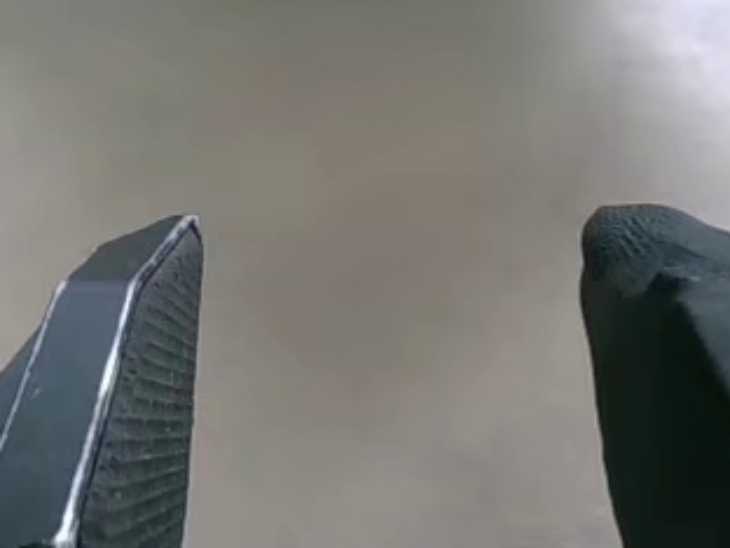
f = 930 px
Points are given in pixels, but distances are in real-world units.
distance from the point at column 551, row 52 to the point at column 111, row 352 is roughly 116 millimetres
Compared with the point at column 375, row 333, the point at column 646, row 64 is farther from the lens by 36 millimetres.
Of the pair the point at column 111, row 352 and the point at column 551, row 52, the one farther out is the point at column 551, row 52.
The image puts the point at column 3, row 45 at a depth of 172 millimetres.
A string stretched from the point at column 646, row 64 to the point at column 108, row 394 would measure 124 millimetres.
The point at column 108, row 394 lies at roughly 67 millimetres from the camera.
The estimated distance from the point at column 155, row 286 to the point at column 375, row 333 is 49 millimetres.
